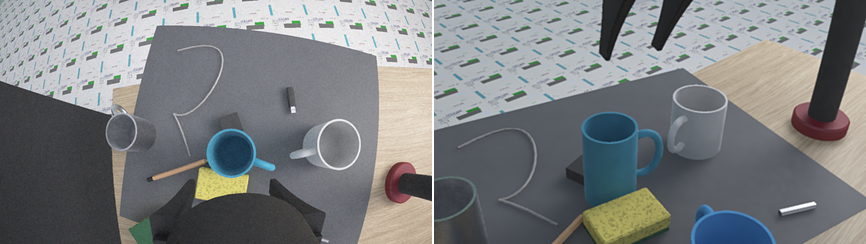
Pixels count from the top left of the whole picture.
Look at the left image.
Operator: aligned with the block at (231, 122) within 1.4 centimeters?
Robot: no
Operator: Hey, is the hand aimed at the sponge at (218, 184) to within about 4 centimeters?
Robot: no
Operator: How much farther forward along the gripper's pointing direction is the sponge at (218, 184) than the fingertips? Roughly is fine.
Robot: 17 centimeters
